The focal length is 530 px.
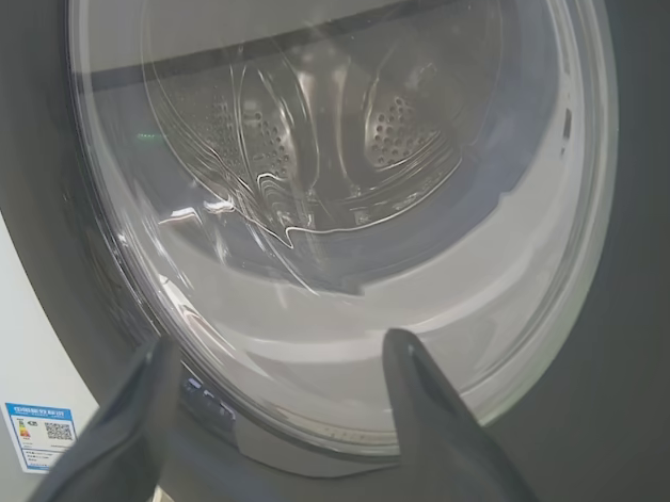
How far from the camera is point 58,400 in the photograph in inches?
18.83

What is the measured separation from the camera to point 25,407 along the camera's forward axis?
18.98 inches

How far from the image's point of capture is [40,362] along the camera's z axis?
0.456m

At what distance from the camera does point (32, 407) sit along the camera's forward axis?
1.582 feet

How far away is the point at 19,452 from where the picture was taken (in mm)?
516
